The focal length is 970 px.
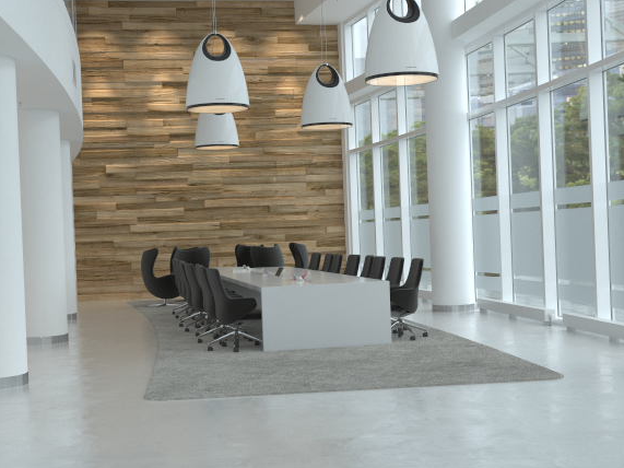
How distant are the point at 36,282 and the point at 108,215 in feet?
29.8

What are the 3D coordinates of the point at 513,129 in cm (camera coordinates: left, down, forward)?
(-300, -156, 1448)

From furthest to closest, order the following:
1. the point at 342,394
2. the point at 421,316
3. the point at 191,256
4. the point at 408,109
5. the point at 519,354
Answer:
the point at 408,109
the point at 191,256
the point at 421,316
the point at 519,354
the point at 342,394

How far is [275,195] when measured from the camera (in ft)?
73.4

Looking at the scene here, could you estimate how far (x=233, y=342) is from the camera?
470 inches

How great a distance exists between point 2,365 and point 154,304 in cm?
1017

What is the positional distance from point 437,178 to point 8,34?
28.1ft

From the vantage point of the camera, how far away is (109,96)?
21.7 meters

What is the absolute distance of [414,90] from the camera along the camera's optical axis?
18.8 metres

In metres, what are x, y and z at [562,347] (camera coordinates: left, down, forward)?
(-2.69, 1.22, 10.42)

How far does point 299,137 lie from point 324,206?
1.69m

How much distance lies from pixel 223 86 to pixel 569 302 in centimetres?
542

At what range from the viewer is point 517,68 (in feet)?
46.7

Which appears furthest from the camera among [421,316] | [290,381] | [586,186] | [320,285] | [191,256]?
[191,256]

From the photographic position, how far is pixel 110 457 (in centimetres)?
595

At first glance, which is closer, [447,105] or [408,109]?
[447,105]

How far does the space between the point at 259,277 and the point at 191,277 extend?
942 mm

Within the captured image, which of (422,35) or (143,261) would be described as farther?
(143,261)

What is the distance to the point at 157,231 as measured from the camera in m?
21.9

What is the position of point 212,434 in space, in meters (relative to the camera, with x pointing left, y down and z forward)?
(0.67, 1.35, 6.52)

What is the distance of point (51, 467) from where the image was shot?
5742 millimetres

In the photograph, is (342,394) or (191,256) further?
(191,256)

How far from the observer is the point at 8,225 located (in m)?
9.04
